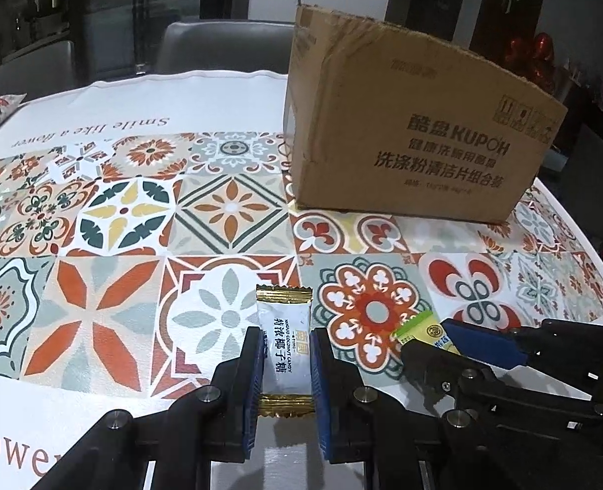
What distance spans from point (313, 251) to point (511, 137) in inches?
7.48

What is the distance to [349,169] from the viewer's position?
0.706ft

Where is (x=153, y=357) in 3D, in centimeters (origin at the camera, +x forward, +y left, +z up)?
(14.3, 7.9, -6.0)

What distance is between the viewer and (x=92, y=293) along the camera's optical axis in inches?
6.34

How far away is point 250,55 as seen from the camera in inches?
21.31

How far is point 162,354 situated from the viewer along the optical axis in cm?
14.5

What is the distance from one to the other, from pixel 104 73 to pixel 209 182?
1.44m

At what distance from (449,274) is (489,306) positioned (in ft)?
0.14

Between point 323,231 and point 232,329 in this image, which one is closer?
point 232,329

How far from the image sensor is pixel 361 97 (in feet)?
0.57

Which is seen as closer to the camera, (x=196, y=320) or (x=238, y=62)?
(x=196, y=320)

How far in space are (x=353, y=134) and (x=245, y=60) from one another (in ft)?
1.60

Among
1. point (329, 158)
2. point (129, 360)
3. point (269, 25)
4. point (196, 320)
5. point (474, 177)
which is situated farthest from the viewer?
point (269, 25)

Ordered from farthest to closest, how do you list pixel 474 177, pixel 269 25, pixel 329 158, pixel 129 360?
1. pixel 269 25
2. pixel 474 177
3. pixel 329 158
4. pixel 129 360

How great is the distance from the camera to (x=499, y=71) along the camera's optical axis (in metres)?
0.15

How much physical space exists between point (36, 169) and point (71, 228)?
5.93 inches

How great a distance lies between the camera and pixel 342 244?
223mm

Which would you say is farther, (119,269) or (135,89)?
(135,89)

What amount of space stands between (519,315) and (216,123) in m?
0.37

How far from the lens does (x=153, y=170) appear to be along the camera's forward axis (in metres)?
0.26

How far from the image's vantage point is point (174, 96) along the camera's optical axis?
1.330 ft

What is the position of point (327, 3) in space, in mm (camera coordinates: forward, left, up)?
(983, -124, 1012)

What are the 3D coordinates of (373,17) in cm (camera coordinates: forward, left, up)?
(104.7, -32.8, 100.0)
